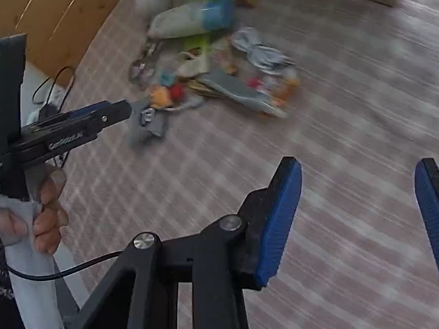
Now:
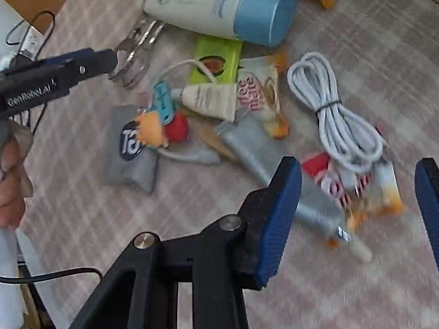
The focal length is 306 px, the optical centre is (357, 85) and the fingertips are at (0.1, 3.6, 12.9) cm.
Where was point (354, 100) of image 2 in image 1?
[271, 45]
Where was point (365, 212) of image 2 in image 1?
[280, 95]
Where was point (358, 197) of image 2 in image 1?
[275, 87]
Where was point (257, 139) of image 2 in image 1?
[222, 77]
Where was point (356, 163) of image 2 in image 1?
[273, 70]
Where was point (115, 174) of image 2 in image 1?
[137, 136]
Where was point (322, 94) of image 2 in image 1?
[251, 43]
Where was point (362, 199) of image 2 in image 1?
[278, 88]
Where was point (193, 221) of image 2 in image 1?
[189, 145]
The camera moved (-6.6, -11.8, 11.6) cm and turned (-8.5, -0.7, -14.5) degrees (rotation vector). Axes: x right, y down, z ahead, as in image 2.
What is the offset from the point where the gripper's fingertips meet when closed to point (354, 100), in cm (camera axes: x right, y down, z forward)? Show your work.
Match in image 1: (271, 45)
Lens distortion: small
With the camera's turn undone = (271, 45) rotated by (8.5, 0.7, 14.5) degrees = (291, -23)
Disparity in y = -23 - 100 = -123 px
Pixels from centre = -23 - 85 = -108 px
Depth = (focal length * move down - pixels from centre * move ahead) / disparity = (306 * (-11.8) - (-108) * 11.6) / (-123) = (-3610.8 - (-1252.8)) / (-123) = -2358 / (-123) = 19.2 cm
Right of the camera = (x - centre x) * depth / focal length = (354 - 357) * 19.2 / 306 = -0.2 cm
Down from the camera = (y - centre y) * depth / focal length = (100 - 85) * 19.2 / 306 = 0.9 cm
Offset = (right, down, depth) - fingertips = (-0.2, 0.9, 19.2) - (0.1, 3.6, 12.9) = (-0.3, -2.7, 6.3) cm
Between the fingers? no
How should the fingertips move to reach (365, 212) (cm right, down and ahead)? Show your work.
Match in image 1: (280, 95)
Lens distortion: small
With the camera's turn undone = (280, 95) rotated by (8.5, 0.7, 14.5) degrees = (289, 31)
Disparity in y = 31 - 212 = -181 px
Pixels from centre = 31 - 85 = -54 px
Depth = (focal length * move down - pixels from centre * move ahead) / disparity = (306 * (-11.8) - (-54) * 11.6) / (-181) = (-3610.8 - (-626.4)) / (-181) = -2984.4 / (-181) = 16.5 cm
Right of the camera ≈ 0.4 cm
Down from the camera ≈ 7.3 cm
Offset = (right, down, depth) - fingertips = (0.4, 7.3, 16.5) - (0.1, 3.6, 12.9) = (0.3, 3.7, 3.6) cm
Between the fingers? no
